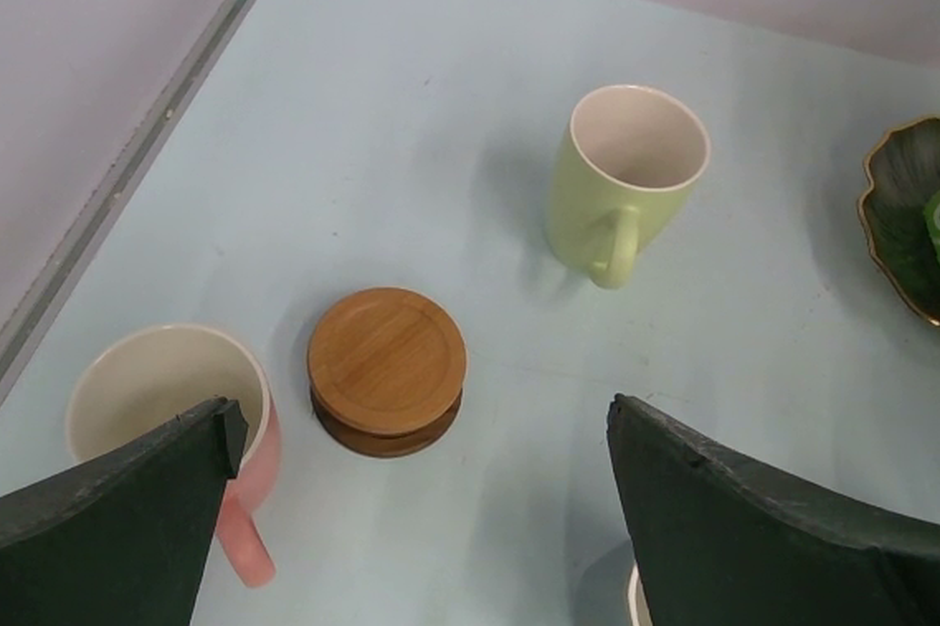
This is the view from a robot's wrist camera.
1. open gripper how much for the yellow-green mug seen at (636,146) in m? Format: JSON
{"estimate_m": 0.075}
2. How far back from the lens is the yellow-green mug seen at (636,146) in m? Format: JSON
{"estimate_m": 0.405}
3. Length of the yellow-green mug seen at (636,146) in m? Format: JSON
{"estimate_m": 0.116}
4. So how far is the pink mug seen at (162,369) from the yellow-green mug seen at (636,146) in m? Format: JSON
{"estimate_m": 0.308}
